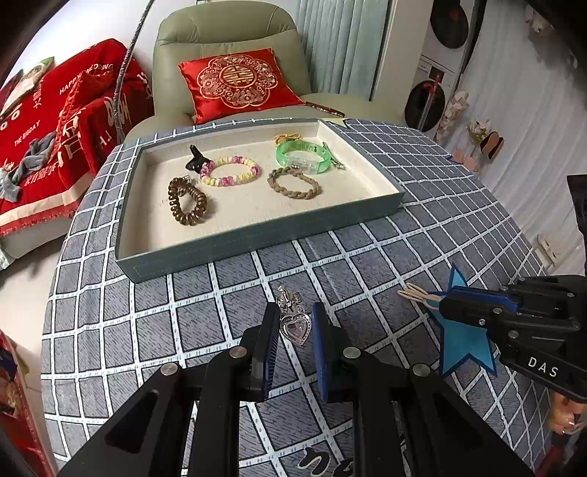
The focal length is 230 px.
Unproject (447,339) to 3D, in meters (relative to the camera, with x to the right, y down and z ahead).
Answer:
(0.135, 0.080, 0.159)

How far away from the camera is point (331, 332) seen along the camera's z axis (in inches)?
3.60

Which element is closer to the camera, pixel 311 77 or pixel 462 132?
pixel 311 77

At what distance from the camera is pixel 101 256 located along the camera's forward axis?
0.17 meters

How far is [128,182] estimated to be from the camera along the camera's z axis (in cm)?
19.3

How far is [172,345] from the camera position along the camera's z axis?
138 millimetres

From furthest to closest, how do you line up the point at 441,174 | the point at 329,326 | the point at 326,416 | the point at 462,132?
1. the point at 462,132
2. the point at 441,174
3. the point at 326,416
4. the point at 329,326

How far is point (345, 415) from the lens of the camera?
0.398 feet

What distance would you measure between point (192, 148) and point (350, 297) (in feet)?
0.79

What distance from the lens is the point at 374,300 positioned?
0.18m

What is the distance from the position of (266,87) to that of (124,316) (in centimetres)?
86.2

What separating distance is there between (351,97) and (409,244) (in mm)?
905

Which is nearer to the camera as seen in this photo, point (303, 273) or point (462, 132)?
point (303, 273)

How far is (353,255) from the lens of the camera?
0.680 ft

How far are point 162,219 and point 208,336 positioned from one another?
135 mm

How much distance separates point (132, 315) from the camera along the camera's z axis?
14.5 cm

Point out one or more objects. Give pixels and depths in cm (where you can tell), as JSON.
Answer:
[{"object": "red embroidered cushion", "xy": [239, 83], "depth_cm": 64.3}, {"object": "shallow grey-blue tray", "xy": [256, 235], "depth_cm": 18.1}, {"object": "translucent green bangle", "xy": [302, 156]}, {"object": "round table", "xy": [367, 257], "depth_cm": 20.7}, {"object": "brown spiral hair tie", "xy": [187, 202]}, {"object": "metal clip", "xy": [333, 159], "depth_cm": 29.9}]

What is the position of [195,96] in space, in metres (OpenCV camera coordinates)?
(-0.369, -0.567, 0.630)
